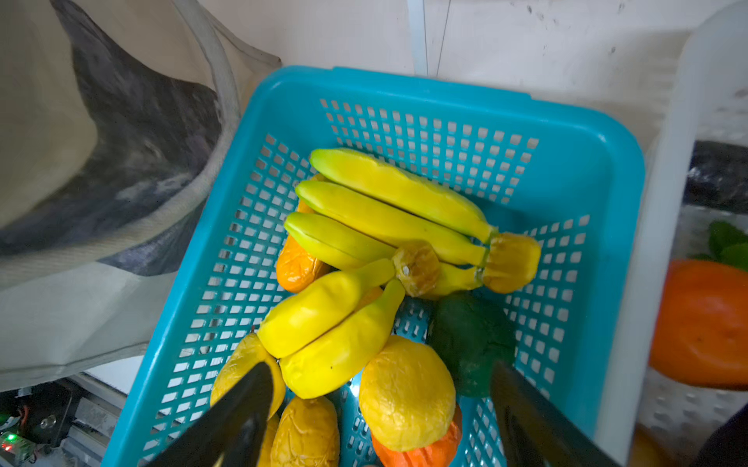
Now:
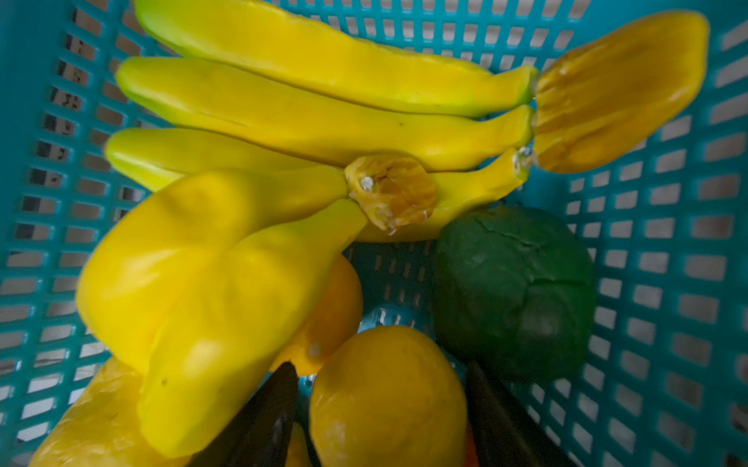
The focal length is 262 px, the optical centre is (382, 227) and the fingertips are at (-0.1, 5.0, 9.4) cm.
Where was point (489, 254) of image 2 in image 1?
[470, 323]
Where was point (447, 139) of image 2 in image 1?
[448, 245]
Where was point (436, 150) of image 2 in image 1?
[442, 250]
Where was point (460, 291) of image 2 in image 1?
[453, 338]
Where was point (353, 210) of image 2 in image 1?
[399, 287]
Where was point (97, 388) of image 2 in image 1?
[244, 351]
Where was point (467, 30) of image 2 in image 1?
[469, 180]
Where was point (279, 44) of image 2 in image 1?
[369, 177]
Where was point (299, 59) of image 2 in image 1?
[379, 186]
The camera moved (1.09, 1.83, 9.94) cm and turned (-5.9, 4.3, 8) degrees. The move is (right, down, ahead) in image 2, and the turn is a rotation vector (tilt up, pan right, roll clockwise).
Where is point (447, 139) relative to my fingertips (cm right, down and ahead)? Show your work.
Match in image 1: (448, 245)
Lens distortion: small, but non-square pixels can throw off triangulation
Estimated depth ≈ 12.0 cm
Right of the camera ≈ 2.9 cm
Down from the camera ≈ -3.8 cm
From the fingertips = (right, down, depth) − fingertips = (2.9, -3.8, 12.0) − (-0.1, 5.0, 9.4) = (3.0, -8.8, 2.6) cm
Would closing now pinch that exact spot? no
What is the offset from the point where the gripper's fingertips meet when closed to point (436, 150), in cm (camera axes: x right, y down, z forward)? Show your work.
Match in image 1: (442, 250)
Lens distortion: small, but non-square pixels can throw off triangulation
Estimated depth ≈ 12.1 cm
Right of the camera ≈ 2.5 cm
Down from the camera ≈ -3.3 cm
From the fingertips = (right, down, depth) − fingertips = (2.5, -3.3, 12.1) − (-0.1, 5.0, 9.4) = (2.6, -8.3, 2.7) cm
Would closing now pinch that exact spot? no
